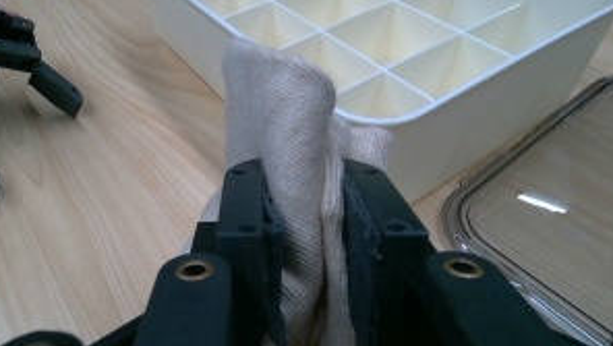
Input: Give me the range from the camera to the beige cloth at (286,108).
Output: Around 9.3 cm.
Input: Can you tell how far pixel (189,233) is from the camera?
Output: Around 24.2 cm.
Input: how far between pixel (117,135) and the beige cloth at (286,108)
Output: Around 24.1 cm.
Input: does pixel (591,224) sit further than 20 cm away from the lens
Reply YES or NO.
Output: YES.
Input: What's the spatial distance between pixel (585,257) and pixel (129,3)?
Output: Around 43.1 cm.
